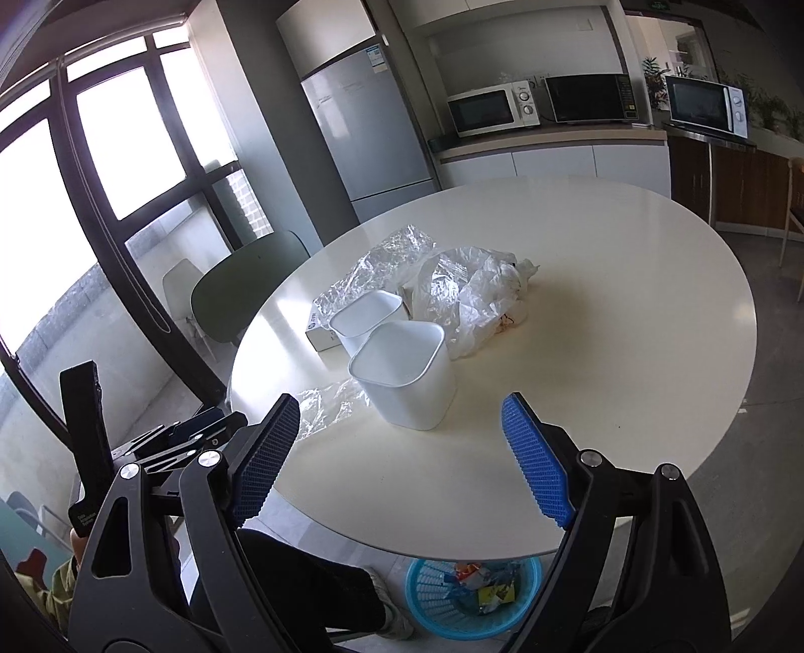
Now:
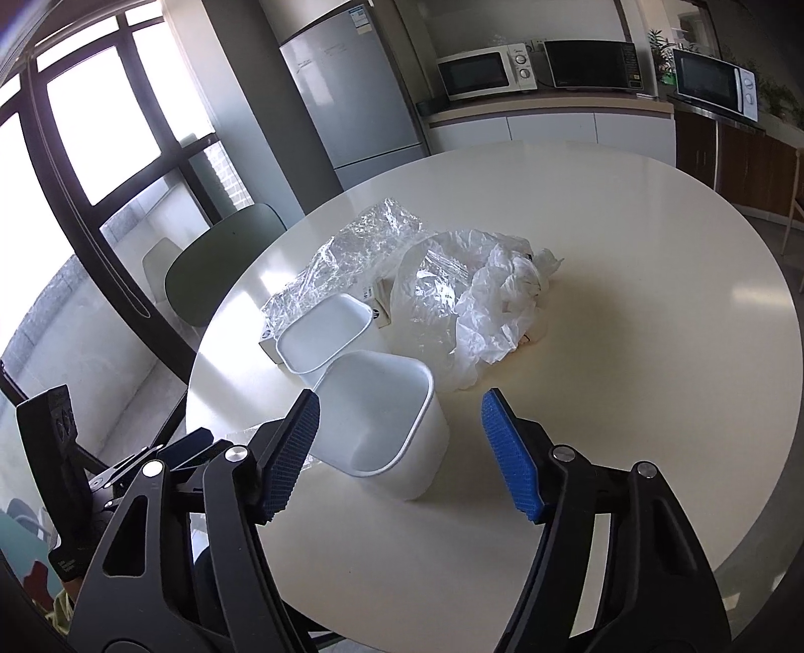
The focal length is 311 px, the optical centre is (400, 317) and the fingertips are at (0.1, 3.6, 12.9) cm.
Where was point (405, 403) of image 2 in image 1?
[425, 347]
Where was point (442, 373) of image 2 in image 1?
[450, 344]
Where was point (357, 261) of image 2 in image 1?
[387, 269]
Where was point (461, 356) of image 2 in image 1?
[463, 328]
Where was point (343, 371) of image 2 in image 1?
[381, 334]
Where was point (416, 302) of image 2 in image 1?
[431, 297]
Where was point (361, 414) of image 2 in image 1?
[393, 356]
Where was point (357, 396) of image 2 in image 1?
[391, 347]
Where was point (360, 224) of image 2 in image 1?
[389, 243]
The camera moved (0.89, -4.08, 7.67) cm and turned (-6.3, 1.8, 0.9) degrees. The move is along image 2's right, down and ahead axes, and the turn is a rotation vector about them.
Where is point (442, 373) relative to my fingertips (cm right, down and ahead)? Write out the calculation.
Match in image 1: (450, 344)
Lens distortion: small
Corrected for the turn = (450, 344) rotated by (6.3, -1.8, -0.9) degrees = (440, 309)
Disparity in y = 309 − 373 = -64 px
Pixels from centre = 309 − 317 = -8 px
Depth = (focal length × move down − pixels from centre × move ahead) / disparity = (311 × (-4.08) − (-8) × 7.67) / (-64) = (-1268.88 − (-61.36)) / (-64) = -1207.52 / (-64) = 18.9 cm
Right of the camera = (x − centre x) × depth / focal length = (442 − 400) × 18.9 / 311 = 2.6 cm
Down from the camera = (y − centre y) × depth / focal length = (373 − 317) × 18.9 / 311 = 3.4 cm
From the fingertips = (right, down, depth) − fingertips = (2.6, 3.4, 18.9) − (0.1, 3.6, 12.9) = (2.5, -0.2, 6.0) cm
Between the fingers? no
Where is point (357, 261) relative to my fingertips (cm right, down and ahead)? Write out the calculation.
Match in image 1: (387, 269)
Lens distortion: small
Corrected for the turn = (387, 269) rotated by (6.3, -1.8, -0.9) degrees = (376, 233)
Disparity in y = 233 − 261 = -28 px
Pixels from centre = 233 − 317 = -84 px
Depth = (focal length × move down − pixels from centre × move ahead) / disparity = (311 × (-4.08) − (-84) × 7.67) / (-28) = (-1268.88 − (-644.28)) / (-28) = -624.6 / (-28) = 22.3 cm
Right of the camera = (x − centre x) × depth / focal length = (357 − 400) × 22.3 / 311 = -3.1 cm
Down from the camera = (y − centre y) × depth / focal length = (261 − 317) × 22.3 / 311 = -4.0 cm
From the fingertips = (right, down, depth) − fingertips = (-3.1, -4.0, 22.3) − (0.1, 3.6, 12.9) = (-3.2, -7.6, 9.4) cm
Between the fingers? no
